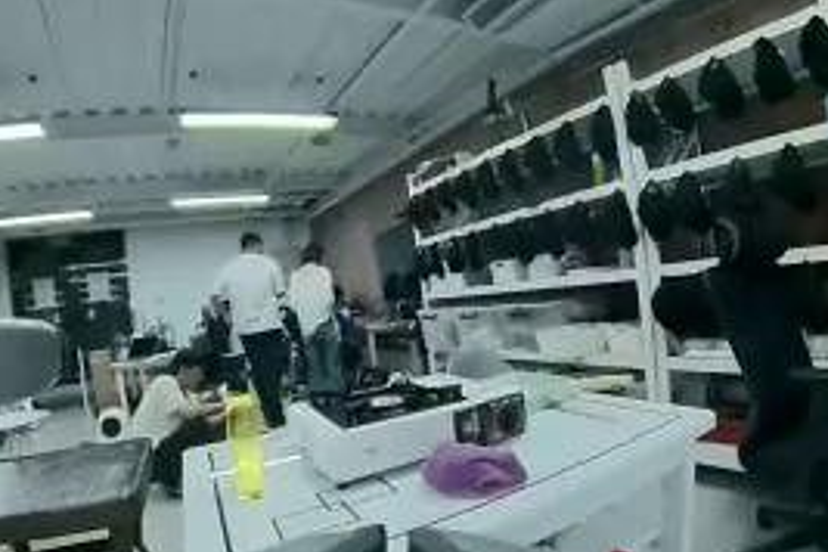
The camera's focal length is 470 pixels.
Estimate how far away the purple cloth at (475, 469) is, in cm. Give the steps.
True size ≈ 12.8 cm
Edges: (423, 469), (522, 469)
Apparent size = 522 - 423 = 99 px
Distance from the camera = focal length × true size / apparent size = 470 × 12.8 / 99 = 60.8 cm
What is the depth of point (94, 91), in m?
3.17
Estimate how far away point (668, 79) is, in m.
1.76
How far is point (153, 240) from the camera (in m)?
4.90
